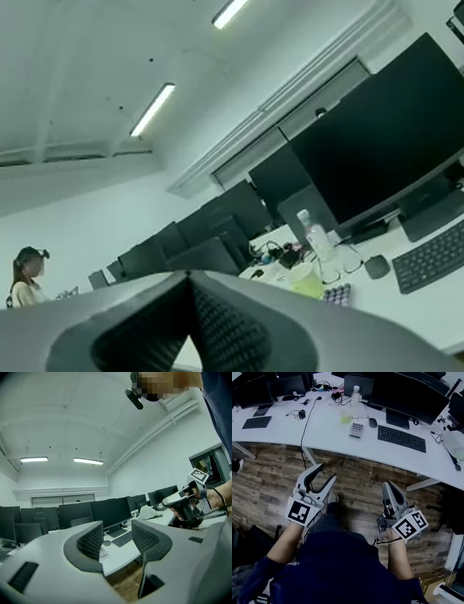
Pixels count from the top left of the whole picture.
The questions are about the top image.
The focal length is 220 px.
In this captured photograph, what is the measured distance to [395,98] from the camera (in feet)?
1.72

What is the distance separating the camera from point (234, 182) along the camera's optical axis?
14.575 ft

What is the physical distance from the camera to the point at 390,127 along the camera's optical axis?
54.9cm

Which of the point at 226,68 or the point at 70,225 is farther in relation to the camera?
the point at 226,68

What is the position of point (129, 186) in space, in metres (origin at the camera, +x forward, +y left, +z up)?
(3.936, 1.941, -0.047)

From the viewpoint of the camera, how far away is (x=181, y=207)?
4.64 m

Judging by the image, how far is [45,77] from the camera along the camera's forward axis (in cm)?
183.8

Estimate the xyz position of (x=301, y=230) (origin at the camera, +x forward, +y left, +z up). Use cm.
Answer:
(92.3, -28.5, -18.6)

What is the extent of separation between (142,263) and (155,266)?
13.3 cm

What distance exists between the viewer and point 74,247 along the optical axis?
2.70 metres

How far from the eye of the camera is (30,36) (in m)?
1.32

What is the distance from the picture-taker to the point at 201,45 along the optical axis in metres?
2.94

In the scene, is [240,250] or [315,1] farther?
[315,1]

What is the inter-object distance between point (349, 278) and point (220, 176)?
4.02m

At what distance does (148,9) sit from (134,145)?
295.4 cm

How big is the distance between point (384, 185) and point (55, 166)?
4183mm

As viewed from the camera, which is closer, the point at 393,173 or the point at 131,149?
the point at 393,173
